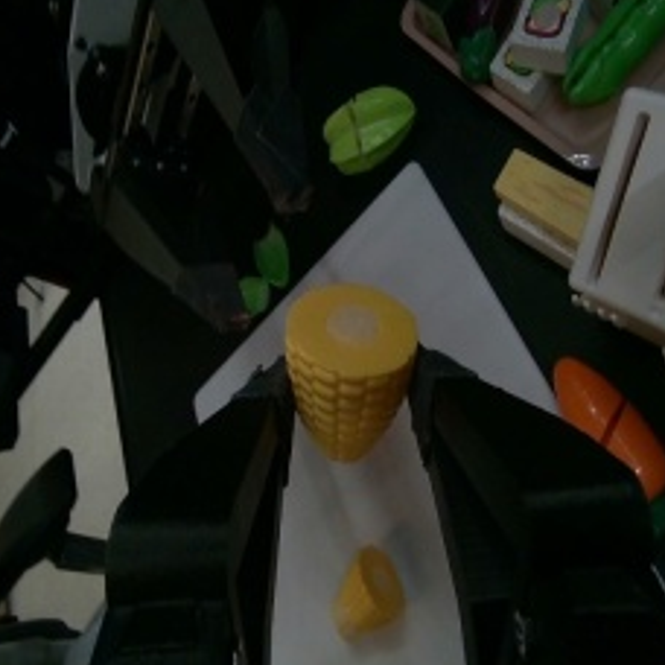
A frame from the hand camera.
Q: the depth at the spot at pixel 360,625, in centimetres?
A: 30.8 cm
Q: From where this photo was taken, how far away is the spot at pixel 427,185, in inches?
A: 15.1 in
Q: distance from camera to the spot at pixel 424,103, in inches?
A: 15.9 in
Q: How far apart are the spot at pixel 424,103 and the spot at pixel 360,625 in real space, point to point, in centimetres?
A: 32.1 cm
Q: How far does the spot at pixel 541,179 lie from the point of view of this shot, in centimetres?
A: 29.9 cm
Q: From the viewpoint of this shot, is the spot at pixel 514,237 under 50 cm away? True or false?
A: True
